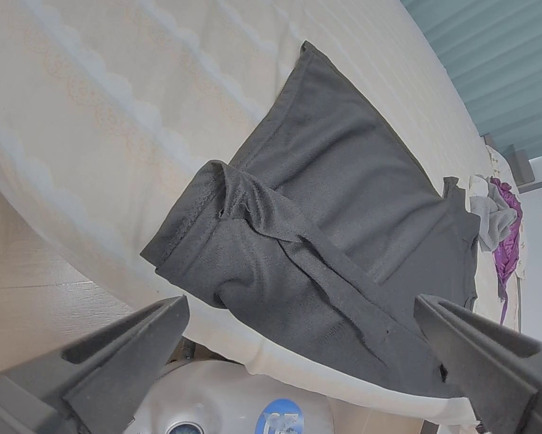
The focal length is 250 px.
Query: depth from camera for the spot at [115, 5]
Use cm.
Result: 13.9
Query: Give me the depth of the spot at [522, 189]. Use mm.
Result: 1231
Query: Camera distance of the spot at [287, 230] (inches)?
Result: 7.4
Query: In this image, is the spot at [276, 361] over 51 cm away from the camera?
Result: nope
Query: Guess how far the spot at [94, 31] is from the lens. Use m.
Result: 0.130
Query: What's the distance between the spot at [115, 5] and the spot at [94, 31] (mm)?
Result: 35
